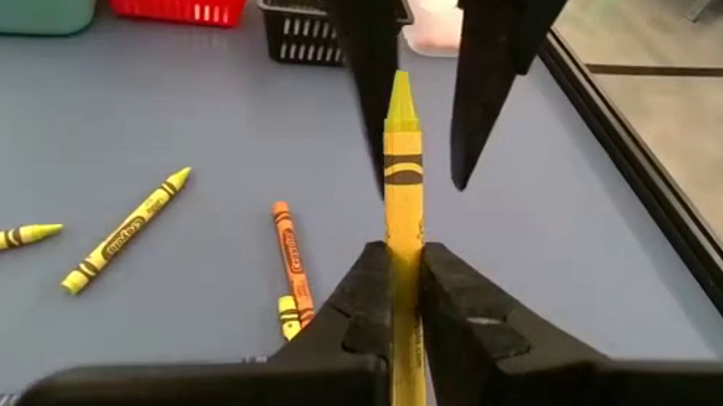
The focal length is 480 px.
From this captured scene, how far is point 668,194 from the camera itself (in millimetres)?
341

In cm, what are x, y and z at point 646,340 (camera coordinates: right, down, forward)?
(16.6, 8.1, 28.0)

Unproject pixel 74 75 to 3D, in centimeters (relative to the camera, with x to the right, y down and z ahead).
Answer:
(-19.1, -8.5, 31.2)

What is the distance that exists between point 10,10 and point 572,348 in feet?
1.241

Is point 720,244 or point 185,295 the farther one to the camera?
point 720,244

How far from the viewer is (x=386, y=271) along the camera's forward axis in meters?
0.089

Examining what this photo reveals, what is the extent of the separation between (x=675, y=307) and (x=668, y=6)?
10.431 feet

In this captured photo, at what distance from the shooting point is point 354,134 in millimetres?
335

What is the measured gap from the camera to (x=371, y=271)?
0.292ft

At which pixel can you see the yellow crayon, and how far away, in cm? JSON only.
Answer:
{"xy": [402, 195], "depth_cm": 10.2}

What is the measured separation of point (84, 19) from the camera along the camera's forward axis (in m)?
0.330

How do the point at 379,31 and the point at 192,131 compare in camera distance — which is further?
the point at 192,131

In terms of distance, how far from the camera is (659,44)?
2428 mm

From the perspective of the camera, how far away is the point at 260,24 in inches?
15.37

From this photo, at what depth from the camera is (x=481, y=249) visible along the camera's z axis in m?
0.296

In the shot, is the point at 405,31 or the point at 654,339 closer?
the point at 654,339

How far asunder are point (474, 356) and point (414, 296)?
0.113 ft

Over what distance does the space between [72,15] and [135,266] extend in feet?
0.643
